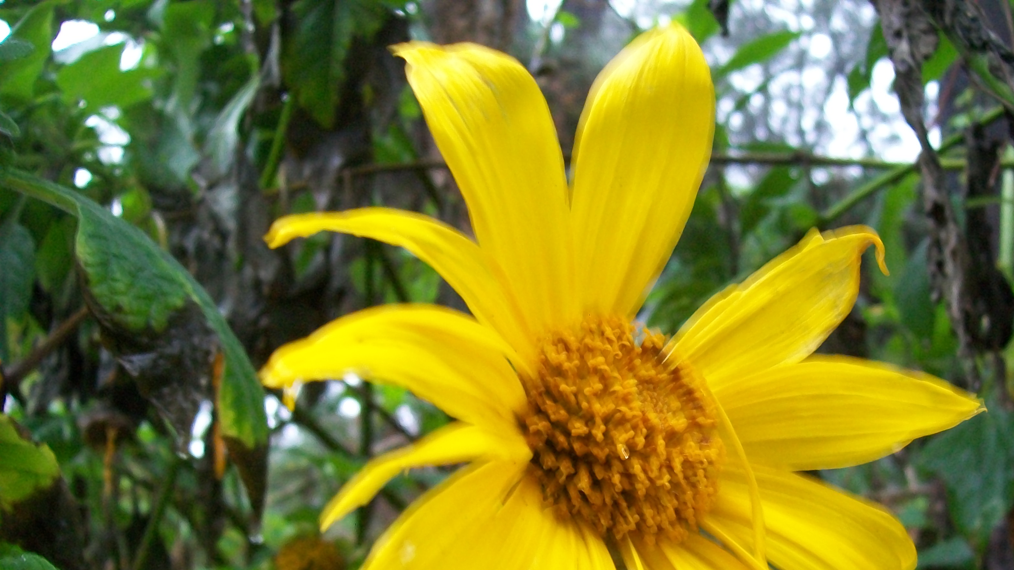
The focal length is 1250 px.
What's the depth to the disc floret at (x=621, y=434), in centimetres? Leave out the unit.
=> 17.9
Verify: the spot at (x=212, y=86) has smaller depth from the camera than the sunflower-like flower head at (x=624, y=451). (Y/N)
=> N
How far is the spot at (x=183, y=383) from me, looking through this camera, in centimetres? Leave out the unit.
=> 15.3
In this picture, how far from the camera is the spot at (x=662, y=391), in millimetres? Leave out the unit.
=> 191
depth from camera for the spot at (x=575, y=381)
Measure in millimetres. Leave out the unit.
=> 177
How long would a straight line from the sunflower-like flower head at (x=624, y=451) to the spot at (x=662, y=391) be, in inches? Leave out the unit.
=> 0.7
